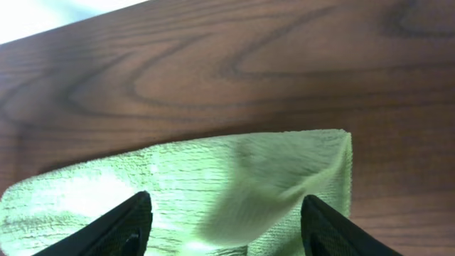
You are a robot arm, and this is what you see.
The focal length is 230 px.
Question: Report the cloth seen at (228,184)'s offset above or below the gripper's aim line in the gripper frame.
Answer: Down by 0.031 m.

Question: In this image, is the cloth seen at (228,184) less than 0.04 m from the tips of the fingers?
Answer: Nope.

